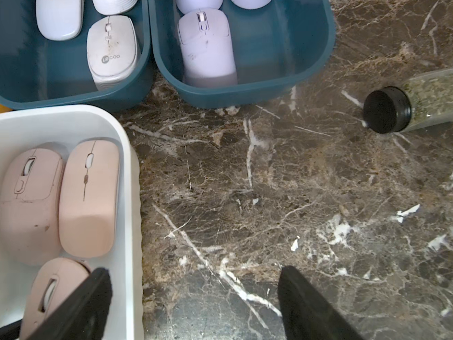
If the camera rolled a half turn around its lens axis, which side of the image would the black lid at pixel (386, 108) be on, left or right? left
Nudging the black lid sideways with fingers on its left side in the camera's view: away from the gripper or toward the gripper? away from the gripper
